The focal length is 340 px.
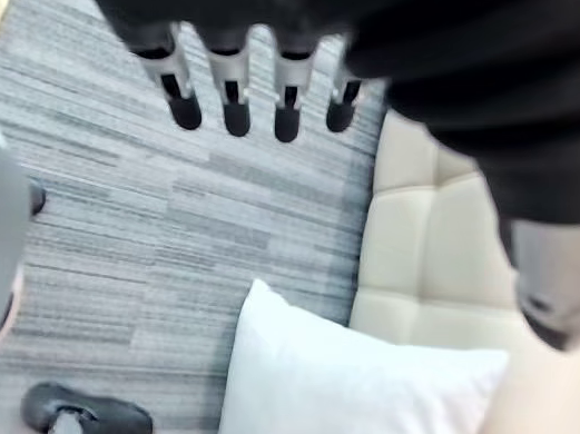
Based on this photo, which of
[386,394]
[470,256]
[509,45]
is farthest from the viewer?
[470,256]

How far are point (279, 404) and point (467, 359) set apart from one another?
22.8 cm

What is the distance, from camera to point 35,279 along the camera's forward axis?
0.464 m

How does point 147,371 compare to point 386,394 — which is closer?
point 386,394

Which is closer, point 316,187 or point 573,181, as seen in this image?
point 573,181

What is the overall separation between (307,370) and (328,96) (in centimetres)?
52.9

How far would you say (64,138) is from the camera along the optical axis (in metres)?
0.494

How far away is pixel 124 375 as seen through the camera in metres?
0.504

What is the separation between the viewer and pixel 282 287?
627 millimetres

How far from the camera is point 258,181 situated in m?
0.623

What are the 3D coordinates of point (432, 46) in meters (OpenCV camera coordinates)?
(0.037, -0.044, 0.087)

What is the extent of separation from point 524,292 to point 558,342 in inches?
2.10

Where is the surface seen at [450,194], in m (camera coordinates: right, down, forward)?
(0.233, -0.033, 0.495)

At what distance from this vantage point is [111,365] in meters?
0.498

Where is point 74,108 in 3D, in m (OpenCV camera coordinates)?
(-0.333, -0.167, 0.503)

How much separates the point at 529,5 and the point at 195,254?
547mm

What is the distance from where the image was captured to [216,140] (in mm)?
595

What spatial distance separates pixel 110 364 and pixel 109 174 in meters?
0.290

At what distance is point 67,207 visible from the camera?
1.604 feet

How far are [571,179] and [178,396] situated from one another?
58.8 centimetres

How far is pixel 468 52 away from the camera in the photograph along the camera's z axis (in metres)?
0.085

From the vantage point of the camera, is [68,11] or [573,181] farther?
[68,11]

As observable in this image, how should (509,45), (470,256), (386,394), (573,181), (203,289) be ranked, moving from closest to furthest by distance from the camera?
(509,45) < (573,181) < (386,394) < (470,256) < (203,289)
